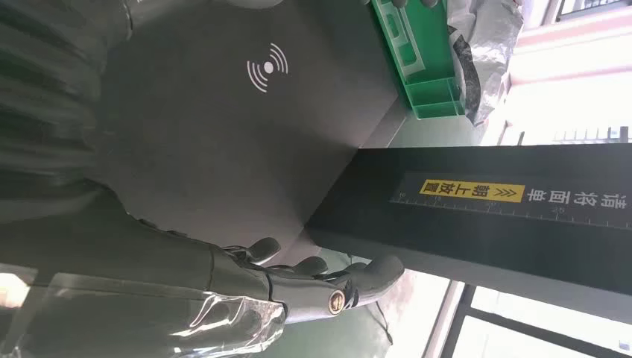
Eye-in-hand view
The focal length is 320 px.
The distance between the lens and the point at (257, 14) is 11.6 in.
